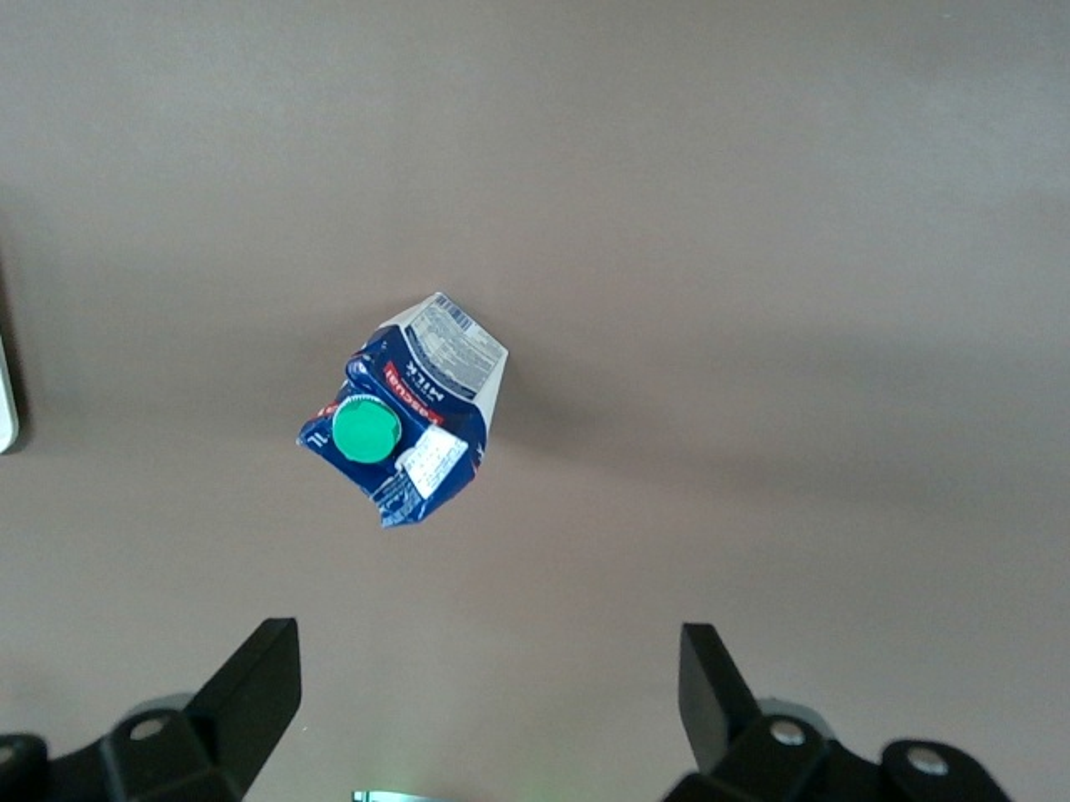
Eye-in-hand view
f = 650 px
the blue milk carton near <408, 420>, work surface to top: 0.195 m
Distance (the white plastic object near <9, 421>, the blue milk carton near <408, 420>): 0.429 m
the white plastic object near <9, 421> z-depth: 0.527 m
